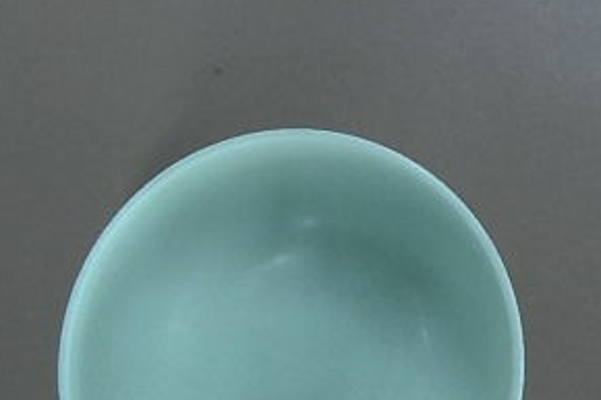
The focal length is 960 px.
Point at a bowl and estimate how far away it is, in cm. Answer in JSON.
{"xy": [291, 345], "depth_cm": 32.8}
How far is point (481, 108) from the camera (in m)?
0.351
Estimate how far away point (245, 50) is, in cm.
35.5
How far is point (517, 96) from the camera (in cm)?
35.1
